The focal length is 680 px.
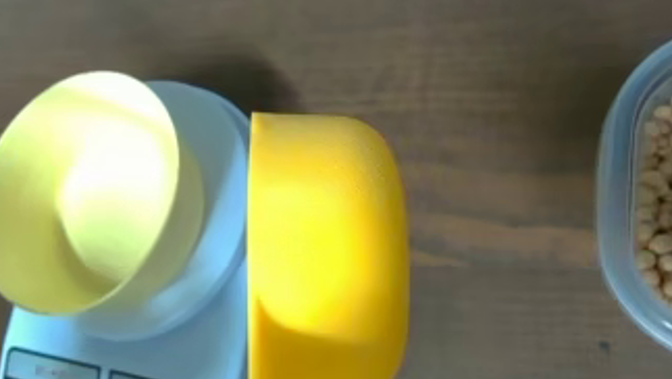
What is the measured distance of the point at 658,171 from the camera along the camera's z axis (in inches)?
10.16

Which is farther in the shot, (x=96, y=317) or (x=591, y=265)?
(x=96, y=317)

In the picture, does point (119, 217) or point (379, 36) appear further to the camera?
point (379, 36)

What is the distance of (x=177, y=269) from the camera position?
310 millimetres

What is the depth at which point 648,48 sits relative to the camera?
0.329m

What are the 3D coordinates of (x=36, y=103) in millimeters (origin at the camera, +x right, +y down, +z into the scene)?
(-150, -44, 324)

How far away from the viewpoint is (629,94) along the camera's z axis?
251 mm

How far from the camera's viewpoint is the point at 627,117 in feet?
0.818

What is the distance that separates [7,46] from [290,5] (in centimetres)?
22.5

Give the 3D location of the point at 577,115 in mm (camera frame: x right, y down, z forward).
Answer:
(108, -33, 328)

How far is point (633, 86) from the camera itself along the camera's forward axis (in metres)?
0.251

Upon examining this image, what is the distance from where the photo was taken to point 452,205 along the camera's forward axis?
0.332m

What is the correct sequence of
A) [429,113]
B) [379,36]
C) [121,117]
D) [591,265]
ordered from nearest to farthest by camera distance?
[591,265] → [121,117] → [429,113] → [379,36]

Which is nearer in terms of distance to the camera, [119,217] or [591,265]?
[591,265]

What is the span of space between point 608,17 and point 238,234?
0.659ft

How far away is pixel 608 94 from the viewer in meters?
0.327

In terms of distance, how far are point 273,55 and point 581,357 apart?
0.743 feet

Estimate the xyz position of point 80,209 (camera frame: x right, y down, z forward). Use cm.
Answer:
(-13.7, 1.0, 34.8)

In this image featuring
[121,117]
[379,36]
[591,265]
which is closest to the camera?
[591,265]

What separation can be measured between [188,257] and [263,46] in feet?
0.480

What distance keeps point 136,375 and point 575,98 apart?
25.0cm

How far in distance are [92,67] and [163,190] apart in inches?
7.23

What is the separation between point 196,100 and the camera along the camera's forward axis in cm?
35.1
